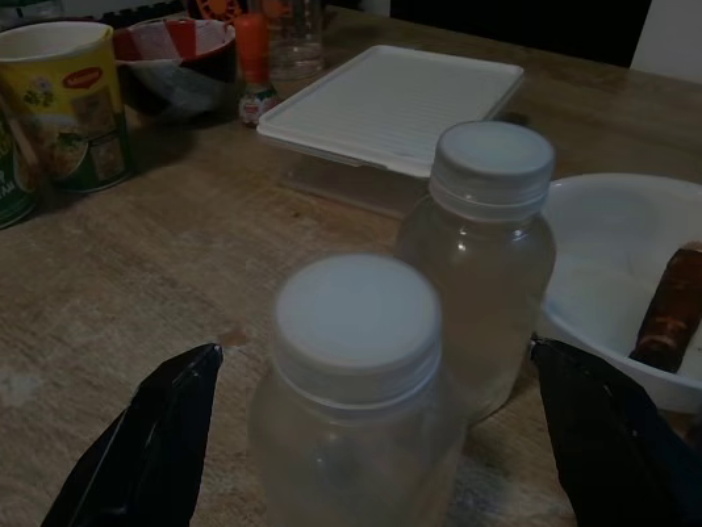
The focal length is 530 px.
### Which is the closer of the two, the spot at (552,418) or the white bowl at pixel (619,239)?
spot at (552,418)

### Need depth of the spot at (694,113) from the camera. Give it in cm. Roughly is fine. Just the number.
48

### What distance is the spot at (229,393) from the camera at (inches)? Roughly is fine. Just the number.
10

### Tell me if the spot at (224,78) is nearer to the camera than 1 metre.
yes

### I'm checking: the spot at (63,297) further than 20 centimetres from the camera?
yes

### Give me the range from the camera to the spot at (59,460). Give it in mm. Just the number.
220

